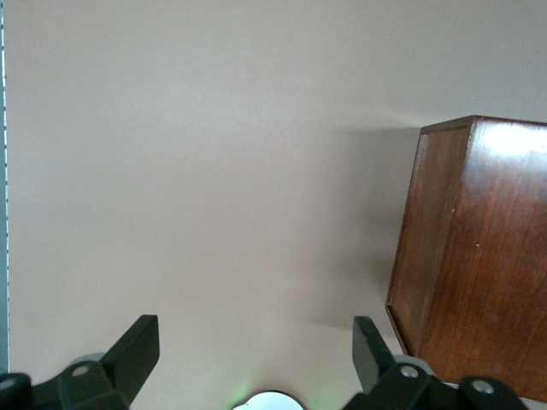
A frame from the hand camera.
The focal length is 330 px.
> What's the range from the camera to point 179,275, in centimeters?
70.0 cm, roughly.
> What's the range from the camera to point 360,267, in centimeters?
64.4 cm, roughly.
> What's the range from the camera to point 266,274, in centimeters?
67.3 cm, roughly.
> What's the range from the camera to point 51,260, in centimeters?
73.7 cm, roughly.
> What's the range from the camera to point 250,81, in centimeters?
61.3 cm, roughly.
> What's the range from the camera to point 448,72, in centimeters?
56.6 cm, roughly.
